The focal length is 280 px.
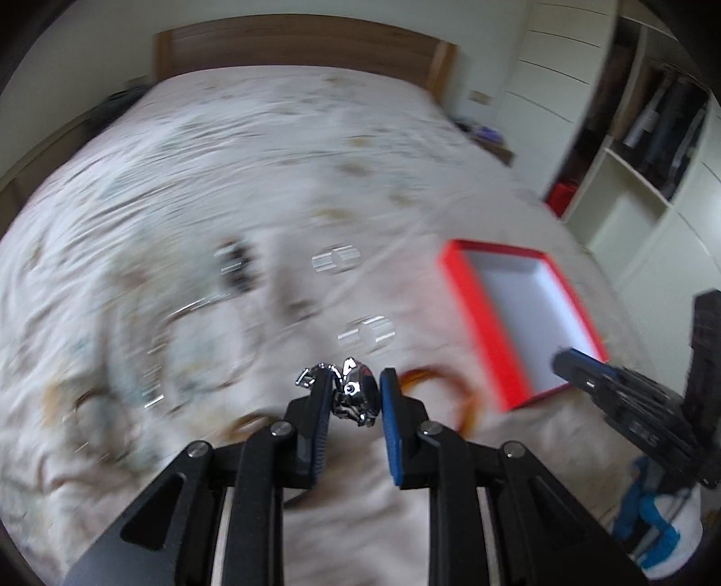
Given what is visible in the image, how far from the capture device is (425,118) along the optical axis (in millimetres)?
986

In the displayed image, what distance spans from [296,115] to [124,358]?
2.584 ft

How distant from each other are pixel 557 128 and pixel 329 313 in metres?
1.751

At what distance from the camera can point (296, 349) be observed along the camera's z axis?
23.8cm

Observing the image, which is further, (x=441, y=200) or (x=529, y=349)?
(x=441, y=200)

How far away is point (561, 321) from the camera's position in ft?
1.085

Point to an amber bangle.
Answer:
[458,391]

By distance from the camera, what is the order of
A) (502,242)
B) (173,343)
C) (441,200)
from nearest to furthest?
(173,343), (502,242), (441,200)

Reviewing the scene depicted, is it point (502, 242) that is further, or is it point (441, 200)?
point (441, 200)

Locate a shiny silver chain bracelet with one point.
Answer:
(356, 399)

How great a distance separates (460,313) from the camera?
29.5cm

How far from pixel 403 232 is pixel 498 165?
63.1 centimetres

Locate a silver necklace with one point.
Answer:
[198,343]

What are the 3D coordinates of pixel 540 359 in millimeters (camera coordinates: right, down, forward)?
(222, 67, 277)

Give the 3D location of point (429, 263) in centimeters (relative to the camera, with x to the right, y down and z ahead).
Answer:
(9.1, -5.1, 33.9)

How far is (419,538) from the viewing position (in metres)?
0.142

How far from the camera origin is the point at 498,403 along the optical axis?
0.229 meters

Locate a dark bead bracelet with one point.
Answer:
(237,266)

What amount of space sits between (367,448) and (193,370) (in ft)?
0.527

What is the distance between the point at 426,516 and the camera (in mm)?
158

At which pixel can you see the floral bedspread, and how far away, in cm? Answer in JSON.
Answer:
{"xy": [271, 149], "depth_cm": 46.7}

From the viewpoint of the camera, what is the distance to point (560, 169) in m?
1.136
